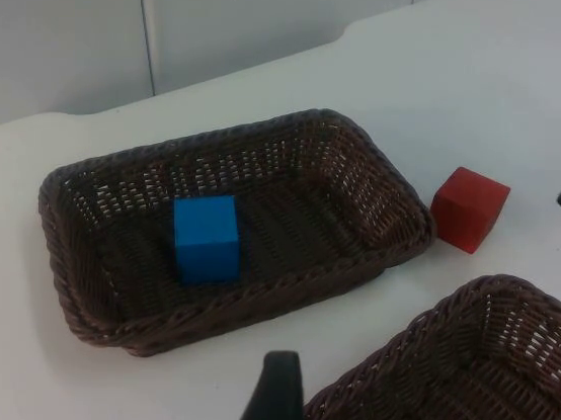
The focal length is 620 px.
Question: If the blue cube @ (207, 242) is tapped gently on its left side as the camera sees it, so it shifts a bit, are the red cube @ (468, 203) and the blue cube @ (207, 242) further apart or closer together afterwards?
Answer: closer together

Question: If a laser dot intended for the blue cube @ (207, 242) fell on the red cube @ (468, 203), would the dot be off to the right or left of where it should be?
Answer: right

